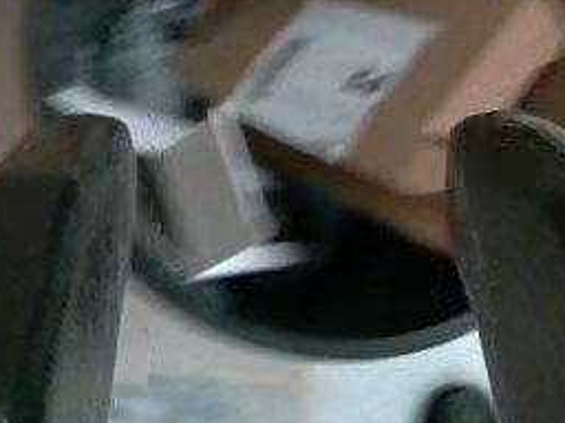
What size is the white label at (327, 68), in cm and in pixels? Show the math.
Physical size ≈ 9.5 cm
Edges: (278, 137), (372, 7)
Size in the image = √((372 − 278)² + (137 − 7)²) = 160 px
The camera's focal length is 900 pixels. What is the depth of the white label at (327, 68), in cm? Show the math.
Depth = focal length × physical size ÷ size in the image = 900 × 9.5 ÷ 160 = 53.4 cm
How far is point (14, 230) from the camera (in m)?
0.07
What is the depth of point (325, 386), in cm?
65.0
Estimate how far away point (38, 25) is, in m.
0.40
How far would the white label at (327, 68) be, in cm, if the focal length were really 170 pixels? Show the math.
Depth = focal length × physical size ÷ size in the image = 170 × 9.5 ÷ 160 = 10.1 cm
